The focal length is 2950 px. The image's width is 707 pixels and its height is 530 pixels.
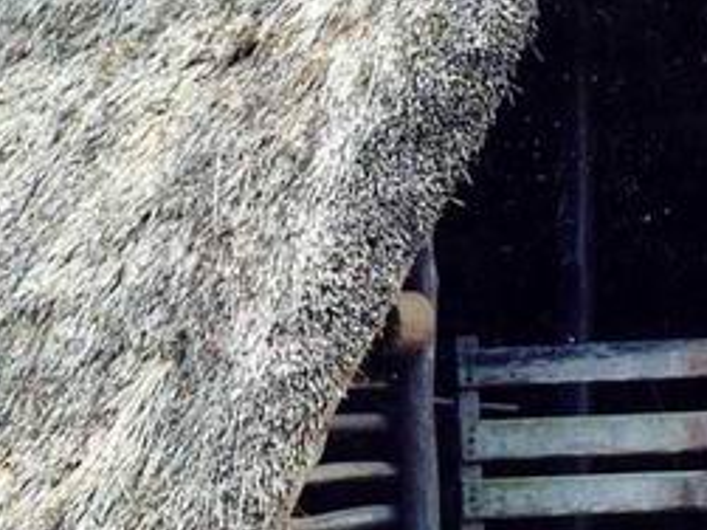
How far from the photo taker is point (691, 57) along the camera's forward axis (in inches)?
449

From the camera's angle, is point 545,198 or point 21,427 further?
point 545,198

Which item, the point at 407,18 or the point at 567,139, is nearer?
the point at 407,18

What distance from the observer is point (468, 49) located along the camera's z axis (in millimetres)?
9251

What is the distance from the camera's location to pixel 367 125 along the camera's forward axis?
9080 mm

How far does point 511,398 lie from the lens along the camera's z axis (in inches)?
468

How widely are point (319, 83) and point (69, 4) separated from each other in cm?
230

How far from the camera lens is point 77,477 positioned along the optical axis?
29.9 feet

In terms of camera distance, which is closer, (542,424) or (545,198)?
(542,424)

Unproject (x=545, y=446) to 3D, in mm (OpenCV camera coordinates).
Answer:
(657, 623, 10118)

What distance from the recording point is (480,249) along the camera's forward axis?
12.3 m

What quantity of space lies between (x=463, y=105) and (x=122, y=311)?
4.27 feet

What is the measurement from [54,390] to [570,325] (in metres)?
2.33

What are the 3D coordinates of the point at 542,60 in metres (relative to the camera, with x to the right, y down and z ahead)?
(0.74, -0.80, 11.58)

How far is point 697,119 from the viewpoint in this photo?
1161 centimetres

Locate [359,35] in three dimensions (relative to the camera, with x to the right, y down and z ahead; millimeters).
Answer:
(18, -735, 9465)

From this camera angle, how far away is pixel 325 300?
348 inches

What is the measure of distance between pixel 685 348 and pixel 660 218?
1946mm

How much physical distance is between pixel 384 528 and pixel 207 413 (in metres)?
1.38

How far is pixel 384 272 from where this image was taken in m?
8.99

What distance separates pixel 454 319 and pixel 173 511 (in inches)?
153
